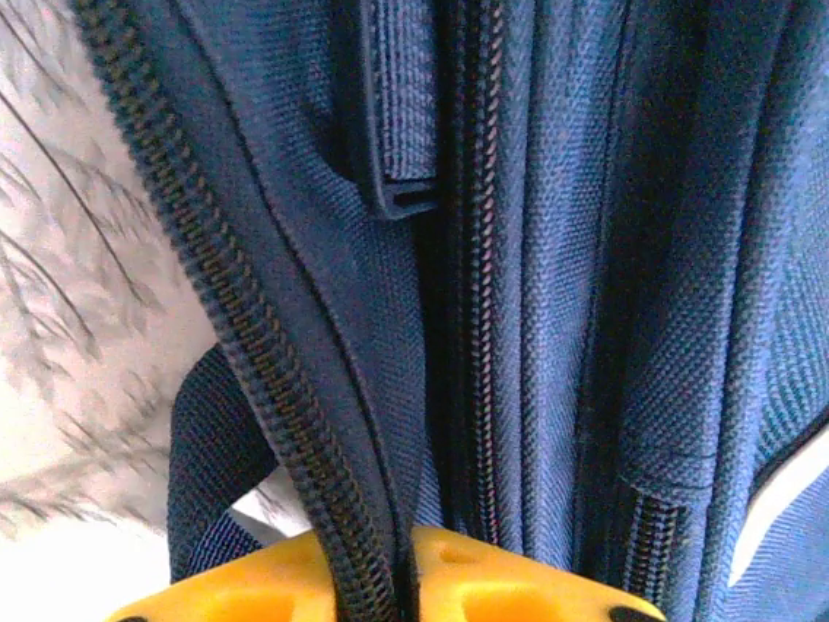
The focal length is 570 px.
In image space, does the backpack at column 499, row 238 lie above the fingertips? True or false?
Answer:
True.
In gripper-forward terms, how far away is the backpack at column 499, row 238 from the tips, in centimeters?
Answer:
Around 1.7 centimeters forward.
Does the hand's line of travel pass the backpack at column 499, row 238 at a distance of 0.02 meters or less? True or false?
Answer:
false
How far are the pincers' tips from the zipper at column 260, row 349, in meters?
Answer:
Roughly 0.048 meters.
